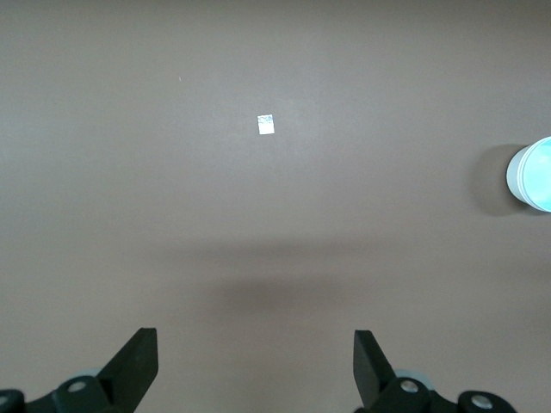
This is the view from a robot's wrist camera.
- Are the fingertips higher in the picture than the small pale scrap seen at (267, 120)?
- No.
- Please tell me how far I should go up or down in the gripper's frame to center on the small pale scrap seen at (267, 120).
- The up/down move of the end effector in its own frame that lines it up with the small pale scrap seen at (267, 120) is 177 mm up.
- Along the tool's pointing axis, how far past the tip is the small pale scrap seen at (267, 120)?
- The small pale scrap seen at (267, 120) is 406 mm ahead.
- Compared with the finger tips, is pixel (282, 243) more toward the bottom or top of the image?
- Pixel (282, 243) is closer to the top edge than the finger tips.
